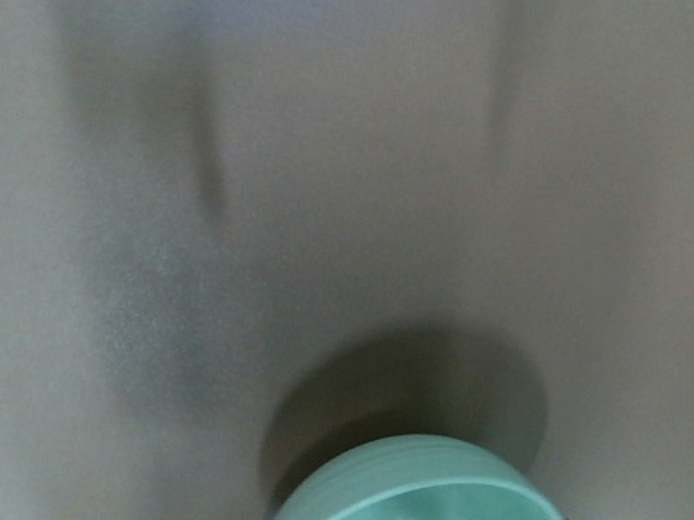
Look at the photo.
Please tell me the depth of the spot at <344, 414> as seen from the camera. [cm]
about 26cm
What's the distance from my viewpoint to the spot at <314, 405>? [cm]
about 25cm
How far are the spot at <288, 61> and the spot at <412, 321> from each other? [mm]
about 106mm
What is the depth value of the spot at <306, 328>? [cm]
about 24cm
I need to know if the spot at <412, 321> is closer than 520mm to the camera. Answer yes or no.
yes
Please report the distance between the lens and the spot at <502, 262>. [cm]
about 24cm
